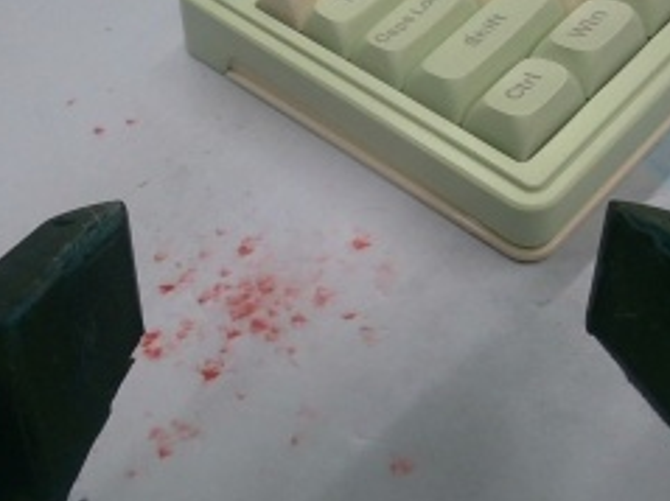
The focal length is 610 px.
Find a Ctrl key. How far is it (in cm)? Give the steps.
Location: (534, 102)
Edges: (492, 141), (565, 67)
Size in pixels = √((565 - 492)² + (141 - 67)²) = 104 px
True size ≈ 2.2 cm
Depth = focal length × true size / size in pixels = 610 × 2.2 / 104 = 12.9 cm
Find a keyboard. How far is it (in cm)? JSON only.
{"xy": [497, 62], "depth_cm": 14.2}
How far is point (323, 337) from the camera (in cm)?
14.9
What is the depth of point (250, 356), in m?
0.151
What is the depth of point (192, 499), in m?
0.136
